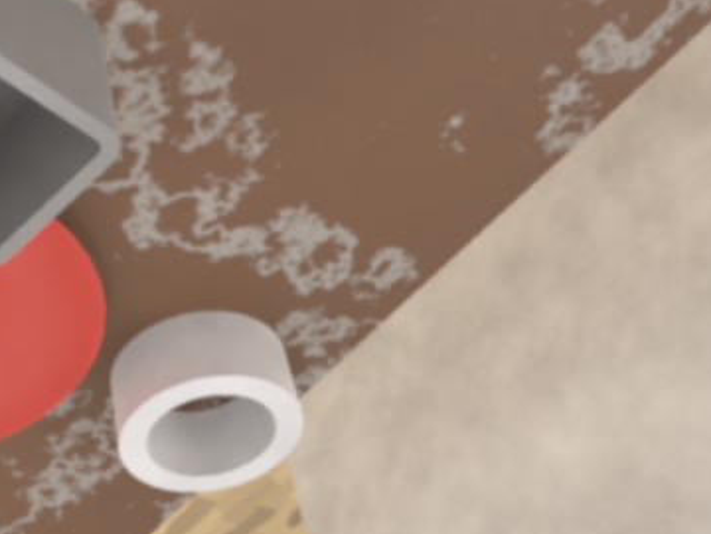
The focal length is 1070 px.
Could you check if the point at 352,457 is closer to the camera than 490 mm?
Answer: no
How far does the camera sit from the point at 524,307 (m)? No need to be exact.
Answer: 0.92 m
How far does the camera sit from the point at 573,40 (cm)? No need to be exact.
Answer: 55 cm
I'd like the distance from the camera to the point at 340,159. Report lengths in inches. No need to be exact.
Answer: 22 in
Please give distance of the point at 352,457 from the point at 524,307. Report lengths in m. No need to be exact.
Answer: 0.22 m
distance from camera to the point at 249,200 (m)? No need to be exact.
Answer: 0.56 m
